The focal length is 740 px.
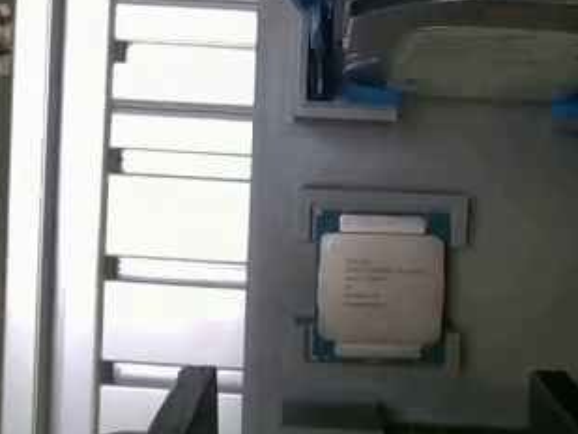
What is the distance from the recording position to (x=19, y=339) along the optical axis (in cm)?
27.7

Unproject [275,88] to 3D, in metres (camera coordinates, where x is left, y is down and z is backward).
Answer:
(0.005, -0.046, -0.259)

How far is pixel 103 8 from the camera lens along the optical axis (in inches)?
10.45

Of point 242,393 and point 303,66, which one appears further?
point 242,393

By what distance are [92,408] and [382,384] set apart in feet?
0.354

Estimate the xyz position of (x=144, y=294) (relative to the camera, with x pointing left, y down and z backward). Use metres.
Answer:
(0.053, 0.028, -0.277)

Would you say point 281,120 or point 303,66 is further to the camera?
point 281,120

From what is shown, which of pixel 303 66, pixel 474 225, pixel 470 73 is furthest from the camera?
pixel 474 225

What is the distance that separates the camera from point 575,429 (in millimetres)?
118

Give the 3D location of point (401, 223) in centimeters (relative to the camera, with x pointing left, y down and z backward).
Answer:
(-3.8, 0.2, -25.0)

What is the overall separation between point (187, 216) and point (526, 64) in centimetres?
14.2

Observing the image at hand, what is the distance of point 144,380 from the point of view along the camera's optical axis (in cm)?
28.1

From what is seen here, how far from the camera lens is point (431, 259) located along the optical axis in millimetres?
248

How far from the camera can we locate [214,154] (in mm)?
270

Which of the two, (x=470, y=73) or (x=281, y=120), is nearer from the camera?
(x=470, y=73)

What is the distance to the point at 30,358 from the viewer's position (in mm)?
277

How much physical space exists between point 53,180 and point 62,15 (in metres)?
0.061

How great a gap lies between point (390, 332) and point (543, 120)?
3.58 inches

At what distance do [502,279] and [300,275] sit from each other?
7.2 cm

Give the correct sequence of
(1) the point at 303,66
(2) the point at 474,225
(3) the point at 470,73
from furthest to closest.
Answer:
(2) the point at 474,225, (1) the point at 303,66, (3) the point at 470,73

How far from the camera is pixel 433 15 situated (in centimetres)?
12.5

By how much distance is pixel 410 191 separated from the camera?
25.9 centimetres
